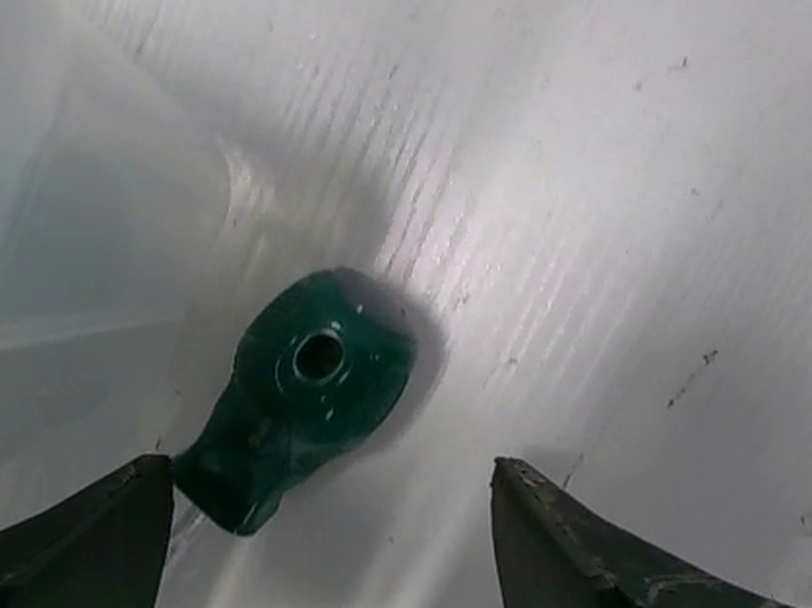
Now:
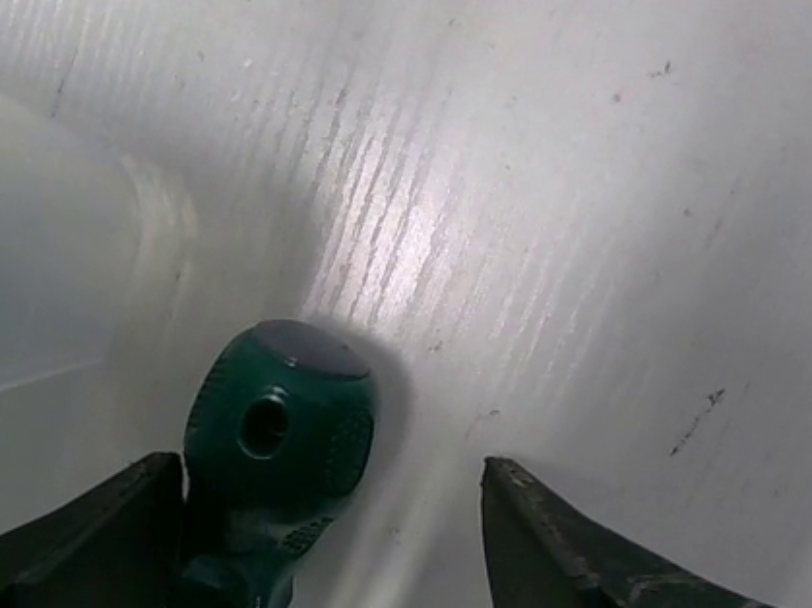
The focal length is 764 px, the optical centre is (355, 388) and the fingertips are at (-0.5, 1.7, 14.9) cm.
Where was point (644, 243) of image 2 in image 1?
[654, 216]
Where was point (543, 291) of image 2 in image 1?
[563, 254]
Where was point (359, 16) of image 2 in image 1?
[415, 1]
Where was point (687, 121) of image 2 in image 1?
[698, 110]
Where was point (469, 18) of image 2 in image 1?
[512, 8]
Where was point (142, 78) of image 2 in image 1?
[215, 43]
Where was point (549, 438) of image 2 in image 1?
[561, 387]
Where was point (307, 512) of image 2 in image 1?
[335, 435]
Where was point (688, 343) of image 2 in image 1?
[688, 308]
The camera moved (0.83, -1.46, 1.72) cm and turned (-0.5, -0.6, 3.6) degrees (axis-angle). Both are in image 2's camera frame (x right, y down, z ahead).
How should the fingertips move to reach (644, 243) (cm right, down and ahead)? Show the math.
Same point in image 1: (654, 216)
Lens distortion: small
With the camera's turn undone = (654, 216) rotated by (0.5, 0.6, -3.6) degrees = (652, 189)
Disparity in y = 189 - 243 = -54 px
Pixels from centre = 189 - 388 = -199 px
Depth = (focal length · move down - pixels from centre · move ahead) / disparity = (764 · (-1.46) - (-199) · 1.72) / (-54) = (-1115.44 - (-342.28)) / (-54) = -773.16 / (-54) = 14.3 cm
Right of the camera = (x - centre x) · depth / focal length = (644 - 355) · 14.3 / 764 = 5.4 cm
Down from the camera = (y - centre y) · depth / focal length = (243 - 388) · 14.3 / 764 = -2.7 cm
Offset = (right, down, depth) - fingertips = (5.4, -2.7, 14.3) - (-0.5, 1.7, 14.9) = (5.9, -4.4, -0.6) cm
Would the fingertips close on that exact spot? no
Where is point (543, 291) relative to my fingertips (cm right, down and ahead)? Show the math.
Same point in image 1: (563, 254)
Lens distortion: small
With the camera's turn undone = (563, 254) rotated by (0.5, 0.6, -3.6) degrees = (563, 234)
Disparity in y = 234 - 291 = -57 px
Pixels from centre = 234 - 388 = -154 px
Depth = (focal length · move down - pixels from centre · move ahead) / disparity = (764 · (-1.46) - (-154) · 1.72) / (-57) = (-1115.44 - (-264.88)) / (-57) = -850.56 / (-57) = 14.9 cm
Right of the camera = (x - centre x) · depth / focal length = (543 - 355) · 14.9 / 764 = 3.7 cm
Down from the camera = (y - centre y) · depth / focal length = (291 - 388) · 14.9 / 764 = -1.9 cm
Offset = (right, down, depth) - fingertips = (3.7, -1.9, 14.9) - (-0.5, 1.7, 14.9) = (4.2, -3.6, 0.0) cm
Would the fingertips close on that exact spot? no
